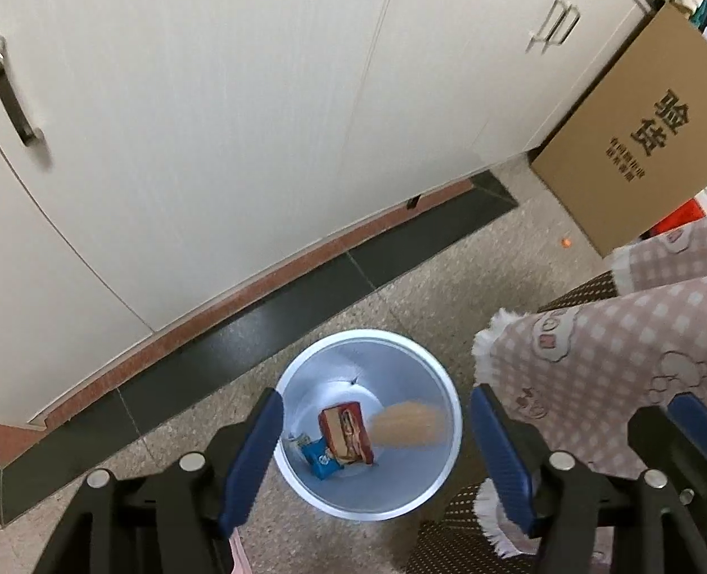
Q1. Say the depth of the spot at pixel x=528, y=265. Spell it out.
A1. Eight hundred ninety-four millimetres

Q2. How far away does the spot at pixel x=197, y=143 sit from the point where this was shot? Spell it out.
A2. Three hundred millimetres

Q3. From this vantage point, how far off is the spot at pixel x=146, y=175? Spell it out.
A3. Two hundred eighty-six millimetres

Q4. Depth to the spot at pixel x=274, y=242, please. Spell it out.
A4. Five hundred eighty-nine millimetres

Q5. How far does the spot at pixel x=453, y=447 lie from the point of view of this shot? Spell it out.
A5. Four hundred one millimetres

